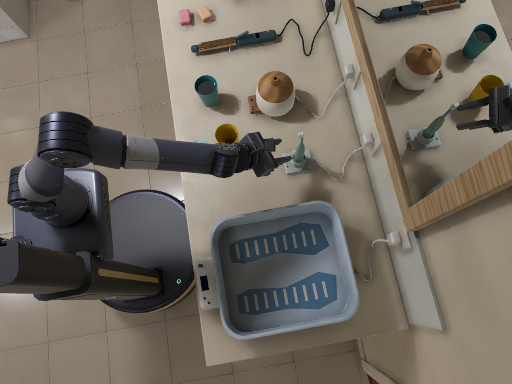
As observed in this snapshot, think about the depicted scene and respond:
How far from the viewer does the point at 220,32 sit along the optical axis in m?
1.38

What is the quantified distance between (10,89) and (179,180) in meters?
1.22

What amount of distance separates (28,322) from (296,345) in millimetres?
1606

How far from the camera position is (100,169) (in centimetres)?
222.9

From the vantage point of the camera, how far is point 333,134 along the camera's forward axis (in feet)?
4.13

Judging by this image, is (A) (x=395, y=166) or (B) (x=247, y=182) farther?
(B) (x=247, y=182)

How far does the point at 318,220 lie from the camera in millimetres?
1158

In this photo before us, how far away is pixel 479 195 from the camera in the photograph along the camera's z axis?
0.61 meters

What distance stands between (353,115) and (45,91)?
195.3cm

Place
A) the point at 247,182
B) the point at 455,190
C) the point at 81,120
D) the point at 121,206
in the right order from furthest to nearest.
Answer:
the point at 121,206 > the point at 247,182 > the point at 81,120 > the point at 455,190

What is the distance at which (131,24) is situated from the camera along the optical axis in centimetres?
247.5

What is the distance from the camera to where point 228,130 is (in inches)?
47.90

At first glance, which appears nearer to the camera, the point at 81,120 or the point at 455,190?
the point at 455,190

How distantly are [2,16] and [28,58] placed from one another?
0.843 feet

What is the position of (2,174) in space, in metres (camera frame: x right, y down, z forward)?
(-1.451, -0.100, 2.249)

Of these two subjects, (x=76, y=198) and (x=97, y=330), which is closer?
(x=76, y=198)

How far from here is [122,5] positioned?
2.52 metres

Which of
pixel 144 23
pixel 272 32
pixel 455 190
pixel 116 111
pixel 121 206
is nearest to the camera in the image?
pixel 455 190

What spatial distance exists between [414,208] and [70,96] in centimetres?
217.7

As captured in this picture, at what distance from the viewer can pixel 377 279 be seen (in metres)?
1.14

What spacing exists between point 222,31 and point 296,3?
0.926ft

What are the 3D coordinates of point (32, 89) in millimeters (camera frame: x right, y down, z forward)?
(-1357, -622, 2386)

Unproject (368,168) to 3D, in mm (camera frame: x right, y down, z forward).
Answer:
(348, -73, 1215)
